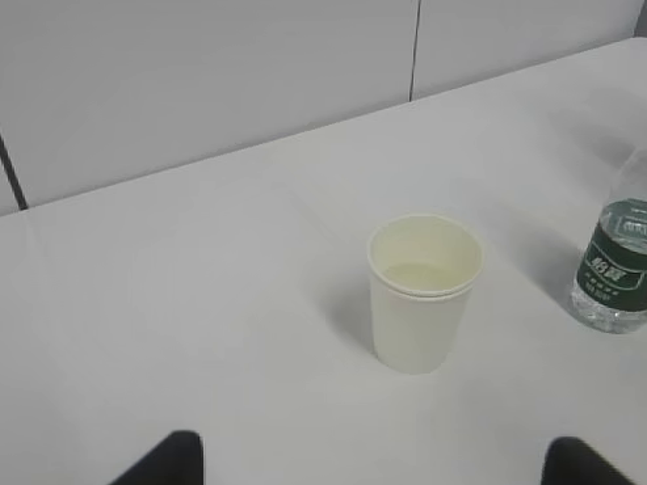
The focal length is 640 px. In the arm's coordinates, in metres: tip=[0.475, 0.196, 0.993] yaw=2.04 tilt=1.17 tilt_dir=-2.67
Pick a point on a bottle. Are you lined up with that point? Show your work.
Bottle: at (641, 219)
Where the gripper would land if lowered vertically: below the picture
Offset right in the picture ≈ 0.170 m
Offset up in the picture ≈ 0.264 m
Picture right, in the arm's axes = (cos(yaw), sin(yaw)) = (cos(2.04), sin(2.04)) = (-0.452, 0.892)
Picture up, in the arm's axes = (-sin(yaw), cos(yaw)) = (-0.892, -0.452)
Move = offset right · picture right + offset up · picture up = 0.170 · (-0.452, 0.892) + 0.264 · (-0.892, -0.452) = (-0.312, 0.032) m
Target = tip + move = (0.475, 0.196) + (-0.312, 0.032) = (0.163, 0.228) m
Length of the move = √((-0.312)² + 0.032²) = 0.314 m
Lined up (within 0.02 m)? 0.314 ≥ 0.02, so no
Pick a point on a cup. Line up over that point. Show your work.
Cup: at (423, 295)
Where the gripper would land if lowered vertically: below the picture
Offset right in the picture ≈ 0.027 m
Offset up in the picture ≈ 0.199 m
Picture right, in the arm's axes = (cos(yaw), sin(yaw)) = (cos(2.04), sin(2.04)) = (-0.452, 0.892)
Picture up, in the arm's axes = (-sin(yaw), cos(yaw)) = (-0.892, -0.452)
Move = offset right · picture right + offset up · picture up = 0.027 · (-0.452, 0.892) + 0.199 · (-0.892, -0.452) = (-0.190, -0.066) m
Target = tip + move = (0.475, 0.196) + (-0.190, -0.066) = (0.285, 0.130) m
Length of the move = √((-0.190)² + (-0.066)²) = 0.201 m
Lined up before moving (within 0.02 m)? 0.201 ≥ 0.02, so no
